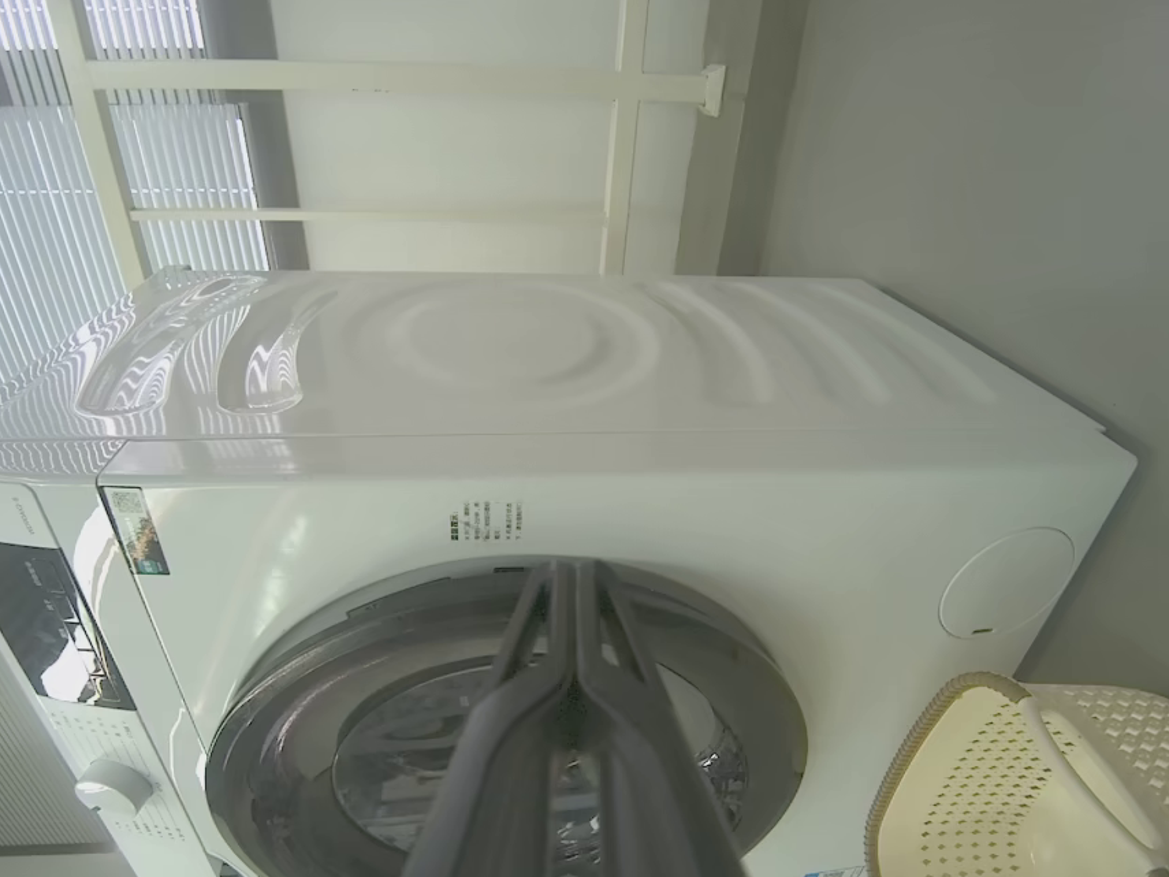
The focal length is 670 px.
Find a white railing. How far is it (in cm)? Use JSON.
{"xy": [626, 85], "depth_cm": 114.0}
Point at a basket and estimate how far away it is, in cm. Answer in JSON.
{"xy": [1045, 842], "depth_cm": 58.0}
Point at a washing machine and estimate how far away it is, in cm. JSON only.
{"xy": [249, 506], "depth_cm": 41.1}
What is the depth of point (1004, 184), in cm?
61.5
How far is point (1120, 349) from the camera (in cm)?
49.7
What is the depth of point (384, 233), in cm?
135.2
